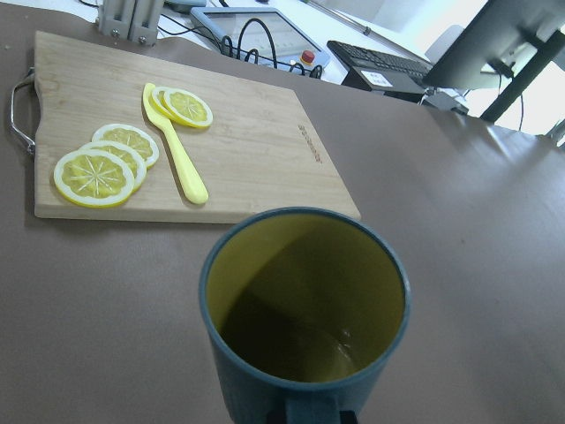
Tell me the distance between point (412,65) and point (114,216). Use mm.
roughly 1227 mm
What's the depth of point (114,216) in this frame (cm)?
roughly 33.5 cm
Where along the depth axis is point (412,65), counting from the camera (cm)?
roughly 132.0 cm
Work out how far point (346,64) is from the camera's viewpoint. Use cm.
roughly 106.2 cm
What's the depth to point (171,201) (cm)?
roughly 36.0 cm
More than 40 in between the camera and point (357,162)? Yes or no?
no
